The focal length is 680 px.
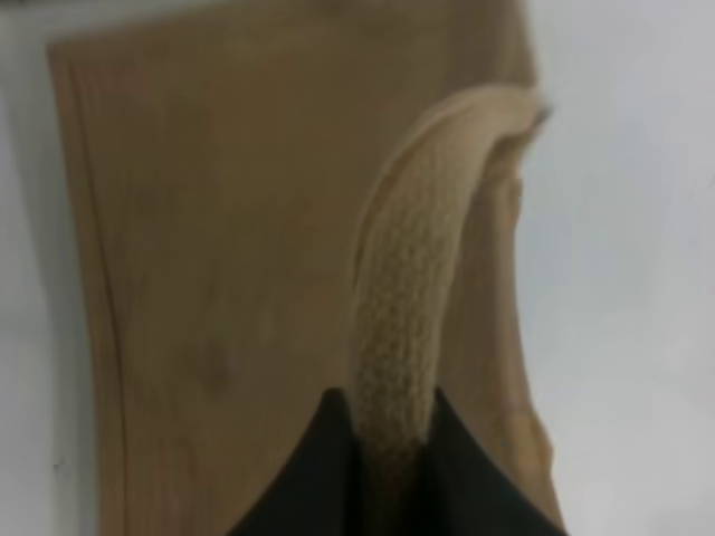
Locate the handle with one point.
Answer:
(407, 302)

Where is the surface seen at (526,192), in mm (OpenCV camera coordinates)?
(122, -51, 496)

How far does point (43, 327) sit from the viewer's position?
415 mm

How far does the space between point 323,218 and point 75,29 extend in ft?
0.654

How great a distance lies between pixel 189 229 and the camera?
0.423m

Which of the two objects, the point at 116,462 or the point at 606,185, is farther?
the point at 606,185

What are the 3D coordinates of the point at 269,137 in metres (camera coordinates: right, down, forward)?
(-0.056, -0.079, 0.429)

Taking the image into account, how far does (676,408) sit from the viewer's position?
49.8cm

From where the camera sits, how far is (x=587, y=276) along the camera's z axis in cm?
49.7

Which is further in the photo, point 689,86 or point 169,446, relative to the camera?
point 689,86

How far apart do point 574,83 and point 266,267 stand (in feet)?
0.915

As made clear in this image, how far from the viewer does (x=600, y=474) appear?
0.477 meters

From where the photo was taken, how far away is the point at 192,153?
1.401ft

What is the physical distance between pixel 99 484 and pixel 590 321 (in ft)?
1.128

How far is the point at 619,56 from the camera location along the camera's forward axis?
0.532 meters

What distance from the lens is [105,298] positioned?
420 millimetres

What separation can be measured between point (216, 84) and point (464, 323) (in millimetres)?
230
